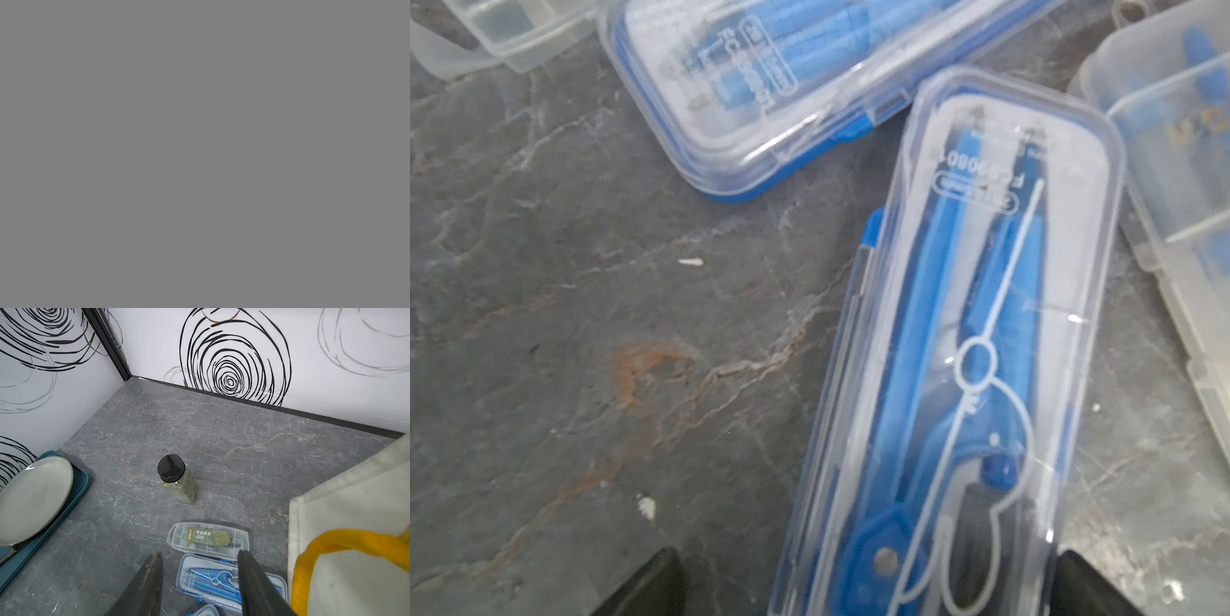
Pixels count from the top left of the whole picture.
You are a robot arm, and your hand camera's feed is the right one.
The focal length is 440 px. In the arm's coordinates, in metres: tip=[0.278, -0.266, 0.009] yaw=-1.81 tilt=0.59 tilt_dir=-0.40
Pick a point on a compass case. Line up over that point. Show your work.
Compass case: pixel (957, 360)
Going straight down, the gripper lands at: (869, 563)
Gap right in the picture ≈ 0.016 m
Gap up in the picture ≈ 0.041 m
Picture right, in the arm's axes = (cos(yaw), sin(yaw)) = (cos(-1.81), sin(-1.81)) = (-0.237, -0.972)
Picture up, in the arm's axes = (-sin(yaw), cos(yaw)) = (0.972, -0.237)
Move = gap right × picture right + gap up × picture up = 0.016 × (-0.237, -0.972) + 0.041 × (0.972, -0.237) = (0.036, -0.025) m
New position = tip + move = (0.278, -0.266) + (0.036, -0.025) = (0.314, -0.291) m
Distance to move = √(0.036² + (-0.025)²) = 0.044 m
Lined up to begin with (within 0.02 m)? 0.044 ≥ 0.02, so no
